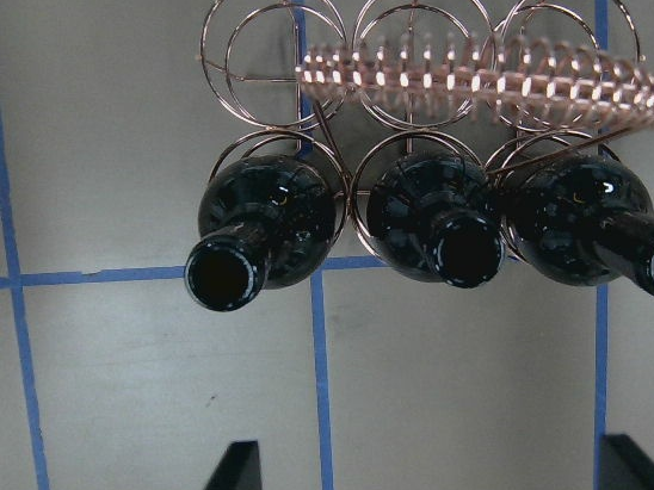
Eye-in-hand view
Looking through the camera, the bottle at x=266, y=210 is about 25.2 cm away.
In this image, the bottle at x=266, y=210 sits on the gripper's left.
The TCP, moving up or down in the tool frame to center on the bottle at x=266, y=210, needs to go 6.6 cm up.
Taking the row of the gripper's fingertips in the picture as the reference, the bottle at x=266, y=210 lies above it.
